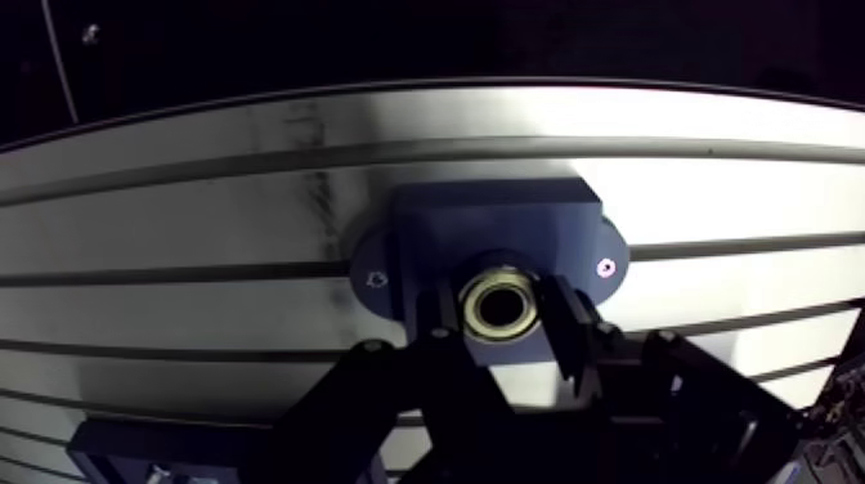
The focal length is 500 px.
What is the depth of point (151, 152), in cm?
18.3
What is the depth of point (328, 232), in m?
0.201
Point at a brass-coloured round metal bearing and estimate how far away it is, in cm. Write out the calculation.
Pixel: (497, 296)
Edge pixels: (464, 312), (533, 298)
Apparent span = √((533 - 464)² + (312 - 298)²) = 70 px
Real span ≈ 2.6 cm
Depth = focal length × real span / apparent span = 500 × 2.6 / 70 = 18.6 cm
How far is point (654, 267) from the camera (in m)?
0.210
